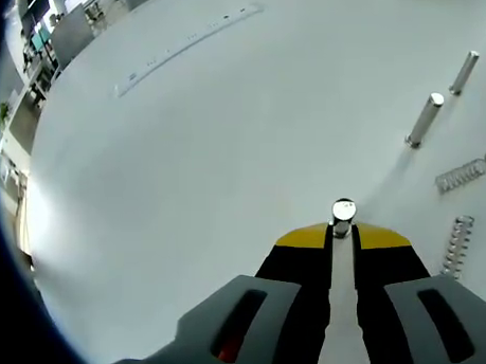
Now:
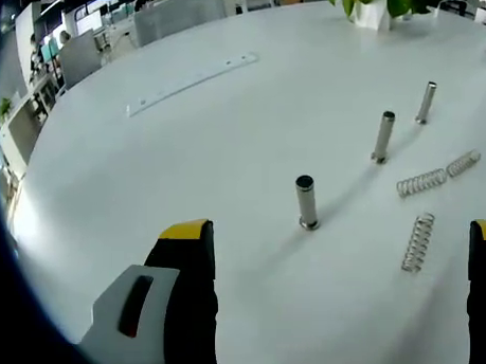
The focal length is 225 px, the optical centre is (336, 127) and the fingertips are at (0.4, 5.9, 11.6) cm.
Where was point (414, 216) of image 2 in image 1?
[453, 215]
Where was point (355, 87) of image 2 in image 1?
[375, 44]
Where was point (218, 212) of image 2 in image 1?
[239, 205]
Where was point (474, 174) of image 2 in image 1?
out of view
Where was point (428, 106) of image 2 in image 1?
[466, 77]
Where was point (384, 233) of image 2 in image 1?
[425, 235]
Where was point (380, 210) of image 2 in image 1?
[419, 206]
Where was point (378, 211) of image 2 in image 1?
[417, 208]
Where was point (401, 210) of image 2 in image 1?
[440, 207]
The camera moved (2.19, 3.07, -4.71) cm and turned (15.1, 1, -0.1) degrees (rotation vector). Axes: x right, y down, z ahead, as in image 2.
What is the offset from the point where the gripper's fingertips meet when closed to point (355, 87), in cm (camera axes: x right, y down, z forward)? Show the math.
Same point in image 1: (375, 44)
Lens distortion: too large to triangulate
Depth ≈ 35.3 cm
Right of the camera ≈ 3.0 cm
Down from the camera ≈ -6.5 cm
Offset = (right, down, depth) - fingertips = (3.0, -6.5, 35.3) - (0.4, 5.9, 11.6) = (2.6, -12.4, 23.7) cm
Is that point where the fingertips would close? no
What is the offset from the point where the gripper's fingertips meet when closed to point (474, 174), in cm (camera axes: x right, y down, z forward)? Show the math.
Same point in image 1: out of view, so can't triangulate
Depth ≈ 21.9 cm
Right of the camera ≈ 15.8 cm
Down from the camera ≈ 5.3 cm
Offset = (right, down, depth) - fingertips = (15.8, 5.3, 21.9) - (0.4, 5.9, 11.6) = (15.4, -0.6, 10.3) cm
Is that point where the fingertips would close? no
